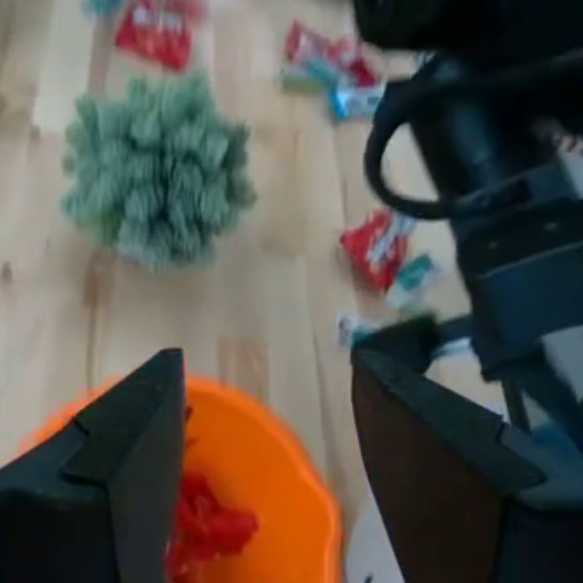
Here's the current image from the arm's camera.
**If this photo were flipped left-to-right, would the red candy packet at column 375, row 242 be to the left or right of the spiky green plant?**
Left

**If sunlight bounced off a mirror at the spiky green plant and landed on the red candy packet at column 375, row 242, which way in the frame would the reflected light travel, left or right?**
Right

